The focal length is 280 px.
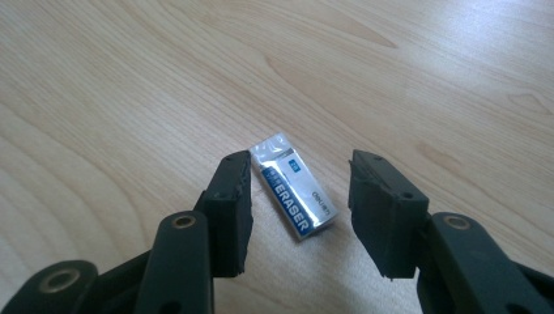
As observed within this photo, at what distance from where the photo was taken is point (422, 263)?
7.0cm

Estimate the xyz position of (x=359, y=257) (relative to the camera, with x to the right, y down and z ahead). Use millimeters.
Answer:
(34, 40, 114)

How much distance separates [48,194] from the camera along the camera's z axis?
12.2 cm

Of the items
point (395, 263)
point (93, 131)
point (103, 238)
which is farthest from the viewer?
point (93, 131)

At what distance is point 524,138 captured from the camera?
0.139m

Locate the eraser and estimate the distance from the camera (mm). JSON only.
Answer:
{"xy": [295, 192], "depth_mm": 113}

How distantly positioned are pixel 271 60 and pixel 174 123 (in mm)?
62

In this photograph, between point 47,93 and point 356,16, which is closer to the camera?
point 47,93

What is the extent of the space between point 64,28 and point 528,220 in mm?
258

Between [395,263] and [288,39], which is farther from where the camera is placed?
[288,39]

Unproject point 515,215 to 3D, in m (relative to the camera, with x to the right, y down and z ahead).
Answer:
(0.105, 0.025, 0.123)

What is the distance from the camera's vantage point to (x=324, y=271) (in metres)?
0.112

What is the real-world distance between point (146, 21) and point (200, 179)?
0.109 meters

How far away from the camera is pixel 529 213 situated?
123 millimetres

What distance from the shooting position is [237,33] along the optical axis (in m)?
0.165

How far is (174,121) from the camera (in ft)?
0.456

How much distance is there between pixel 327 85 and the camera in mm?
150

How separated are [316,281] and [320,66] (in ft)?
0.358
